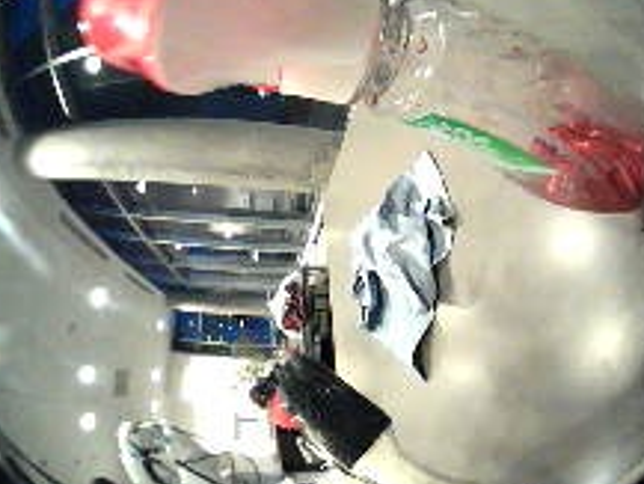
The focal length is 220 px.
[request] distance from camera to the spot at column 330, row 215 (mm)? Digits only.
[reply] 1008
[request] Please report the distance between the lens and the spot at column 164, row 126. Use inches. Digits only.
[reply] 58.2
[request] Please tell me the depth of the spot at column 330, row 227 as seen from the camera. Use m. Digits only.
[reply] 0.995
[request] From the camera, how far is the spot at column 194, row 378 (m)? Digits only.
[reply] 4.855
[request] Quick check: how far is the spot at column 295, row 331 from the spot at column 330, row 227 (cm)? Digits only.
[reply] 123.6
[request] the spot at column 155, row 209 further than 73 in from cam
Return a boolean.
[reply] True
